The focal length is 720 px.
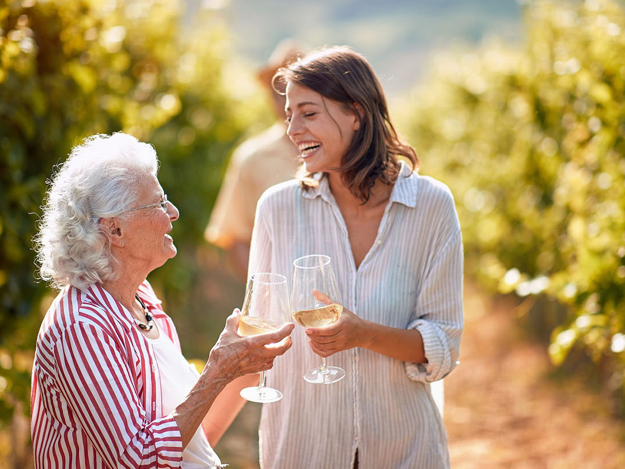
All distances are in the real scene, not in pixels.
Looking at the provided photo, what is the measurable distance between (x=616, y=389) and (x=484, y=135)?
153 inches

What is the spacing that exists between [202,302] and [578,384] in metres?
6.75

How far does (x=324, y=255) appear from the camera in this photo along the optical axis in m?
2.29

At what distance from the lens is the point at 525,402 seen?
24.5 ft

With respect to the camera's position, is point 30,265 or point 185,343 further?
point 185,343

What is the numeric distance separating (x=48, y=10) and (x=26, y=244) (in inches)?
51.2

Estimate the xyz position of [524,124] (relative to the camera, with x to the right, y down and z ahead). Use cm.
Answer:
(223, -116, 759)

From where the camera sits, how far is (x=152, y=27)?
732 centimetres

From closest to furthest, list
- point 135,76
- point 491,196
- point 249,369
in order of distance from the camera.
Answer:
1. point 249,369
2. point 135,76
3. point 491,196

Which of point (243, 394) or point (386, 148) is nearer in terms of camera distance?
point (243, 394)

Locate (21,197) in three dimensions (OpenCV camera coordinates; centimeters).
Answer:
(-151, -19, 376)

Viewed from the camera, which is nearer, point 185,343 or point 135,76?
point 135,76

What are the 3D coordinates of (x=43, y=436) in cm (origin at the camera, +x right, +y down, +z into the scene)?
(-77, 58, 206)

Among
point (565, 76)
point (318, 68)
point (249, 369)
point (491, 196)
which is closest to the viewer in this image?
point (249, 369)

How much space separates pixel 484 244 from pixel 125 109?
5089 mm

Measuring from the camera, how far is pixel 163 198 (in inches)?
88.3

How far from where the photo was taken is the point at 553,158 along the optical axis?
21.0ft

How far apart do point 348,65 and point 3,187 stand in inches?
86.5

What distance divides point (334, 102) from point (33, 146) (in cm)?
228

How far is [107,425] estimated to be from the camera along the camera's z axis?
6.18 ft

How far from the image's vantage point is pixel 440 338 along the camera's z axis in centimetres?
245

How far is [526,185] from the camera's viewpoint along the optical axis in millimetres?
7657

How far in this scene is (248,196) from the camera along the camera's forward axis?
4.88 meters
